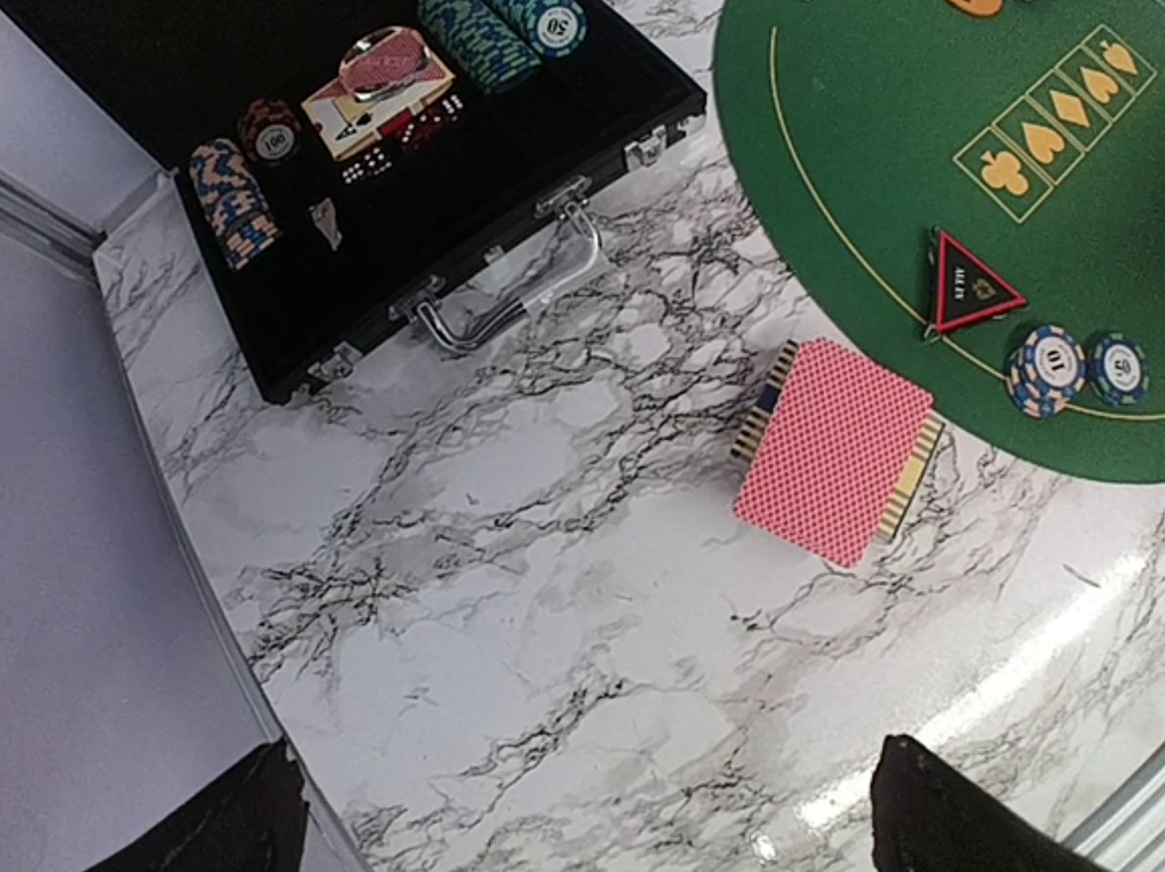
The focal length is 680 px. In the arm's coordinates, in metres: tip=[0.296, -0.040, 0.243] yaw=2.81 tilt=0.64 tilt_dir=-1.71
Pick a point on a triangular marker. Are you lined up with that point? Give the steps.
Triangular marker: at (972, 295)
Where the gripper would land, going straight down: (656, 638)
Error right in the image ≈ 0.177 m
Error up in the image ≈ 0.167 m
Image right, in the arm's axes = (cos(yaw), sin(yaw)) = (cos(2.81), sin(2.81)) = (-0.946, 0.326)
Image up, in the arm's axes = (-sin(yaw), cos(yaw)) = (-0.326, -0.946)
Move = error right * image right + error up * image up = 0.177 * (-0.946, 0.326) + 0.167 * (-0.326, -0.946) = (-0.222, -0.100) m
Goal = tip + move = (0.296, -0.040) + (-0.222, -0.100) = (0.074, -0.140) m
Distance to move = sqrt((-0.222)^2 + (-0.100)^2) = 0.243 m
Lined up (within 0.02 m)? 0.243 >= 0.02, so no
